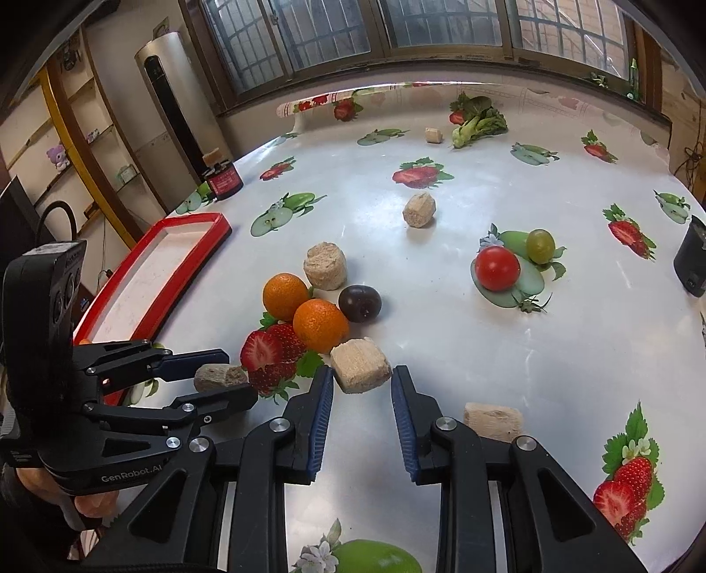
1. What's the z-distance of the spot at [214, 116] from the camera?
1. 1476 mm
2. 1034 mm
1. 1476 mm
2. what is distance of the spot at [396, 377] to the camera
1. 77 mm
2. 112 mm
2. 112 mm
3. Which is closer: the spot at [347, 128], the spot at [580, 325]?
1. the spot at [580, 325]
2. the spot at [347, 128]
1. the spot at [580, 325]
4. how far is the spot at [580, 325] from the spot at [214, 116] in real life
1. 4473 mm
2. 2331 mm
2. 2331 mm
